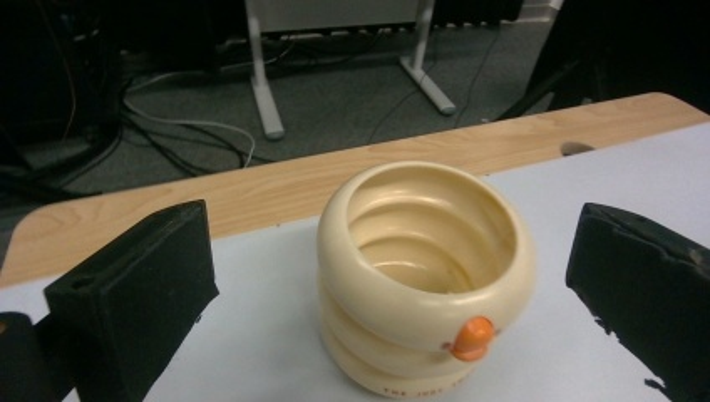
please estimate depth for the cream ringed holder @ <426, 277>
24.5 cm.
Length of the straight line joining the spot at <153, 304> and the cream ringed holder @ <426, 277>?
The distance is about 20.0 cm.
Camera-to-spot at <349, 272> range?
Looks like 15.1 cm.
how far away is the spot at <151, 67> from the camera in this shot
About 164.7 cm.
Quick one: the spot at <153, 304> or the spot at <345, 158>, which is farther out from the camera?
The spot at <345, 158> lies farther out.
